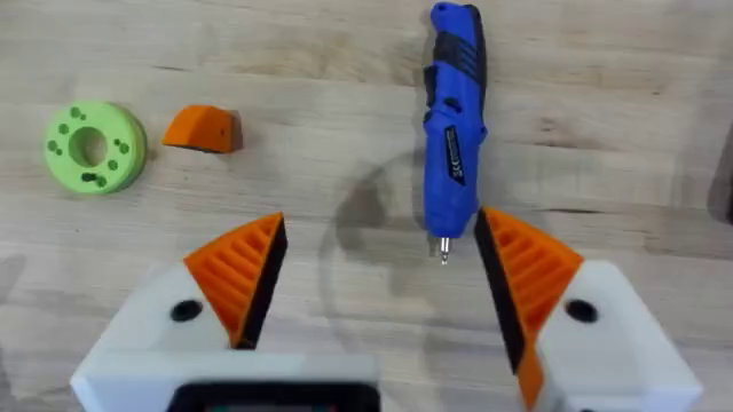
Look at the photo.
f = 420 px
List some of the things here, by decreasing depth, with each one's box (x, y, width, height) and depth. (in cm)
1. green plastic ring: [44, 101, 103, 92]; 39.1 cm
2. blue electric screwdriver: [424, 2, 63, 262]; 35.4 cm
3. orange plastic part: [161, 105, 74, 48]; 33.4 cm

